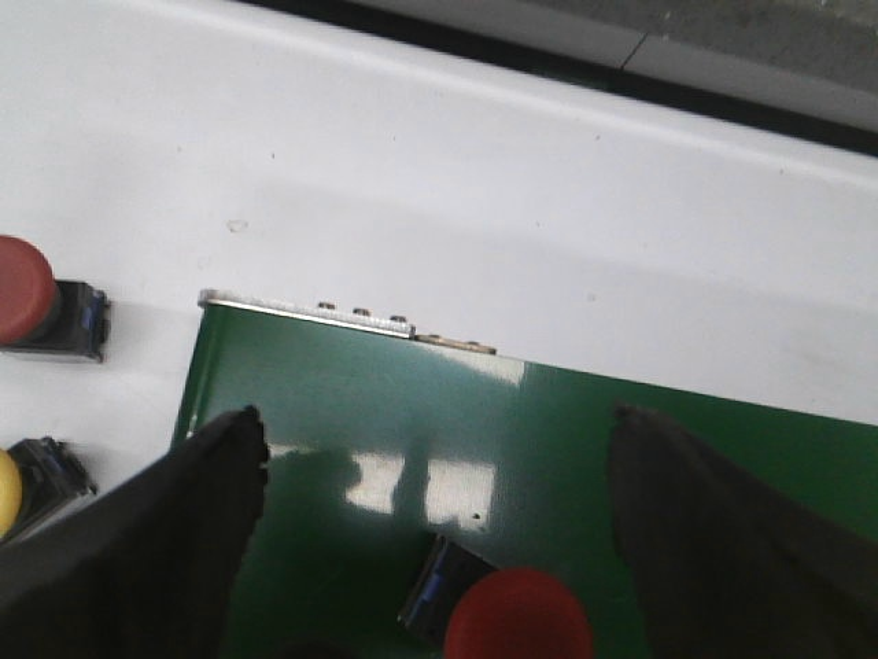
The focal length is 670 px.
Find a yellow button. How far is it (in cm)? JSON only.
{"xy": [10, 479], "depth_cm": 21.7}
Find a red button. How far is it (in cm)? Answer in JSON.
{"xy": [29, 288], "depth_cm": 23.0}
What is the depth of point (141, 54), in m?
0.336
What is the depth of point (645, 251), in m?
0.356
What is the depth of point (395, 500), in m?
0.242
